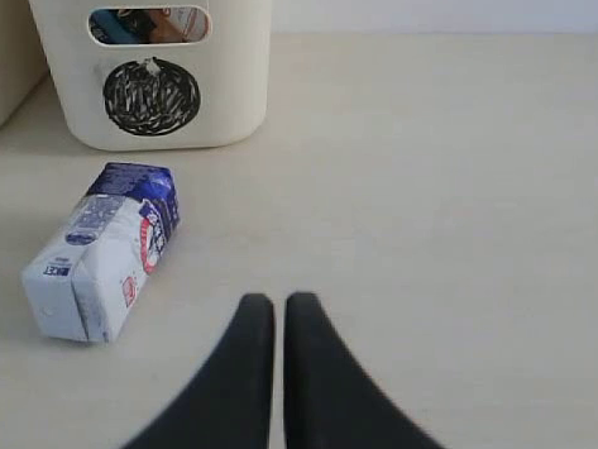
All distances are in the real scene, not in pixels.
[INFO] est. distance the spot at pixel <454, 98> to the spot at pixel <49, 424>: 411 mm
[INFO] d(the spot at pixel <323, 161>, the spot at pixel <549, 397>): 227 mm
[INFO] Euclidean the spot at pixel <163, 326>–the spot at pixel <153, 428>: 280 mm
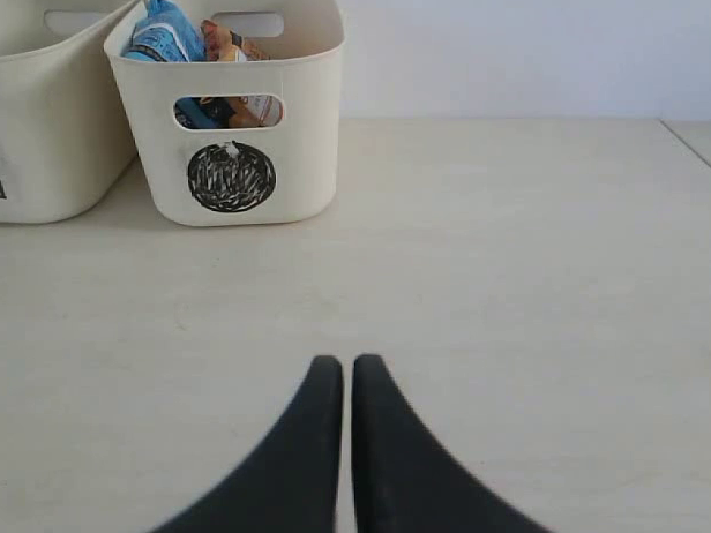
[INFO] est. distance the spot at pixel <363, 395> to the circle bin located at <232, 175>: 370 mm
[INFO] d(the spot at pixel <679, 245>, the spot at pixel <313, 455>): 468 mm
[INFO] Euclidean the spot at pixel <546, 404>–the spot at pixel <657, 144>: 404 mm
